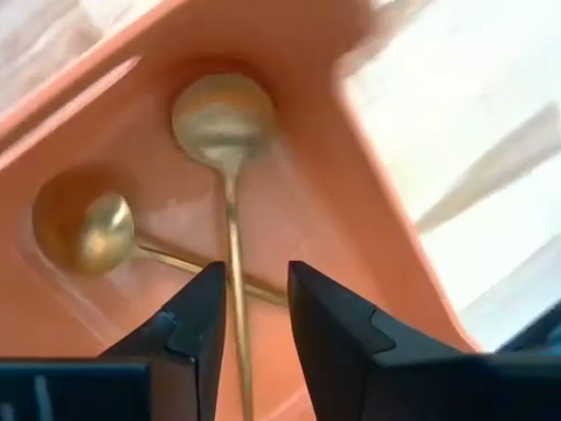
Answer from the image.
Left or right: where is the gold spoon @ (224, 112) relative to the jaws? Left
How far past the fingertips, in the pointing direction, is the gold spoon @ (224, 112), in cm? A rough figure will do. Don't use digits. Five centimetres
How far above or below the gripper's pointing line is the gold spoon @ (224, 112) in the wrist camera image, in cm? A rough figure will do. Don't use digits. Four centimetres up
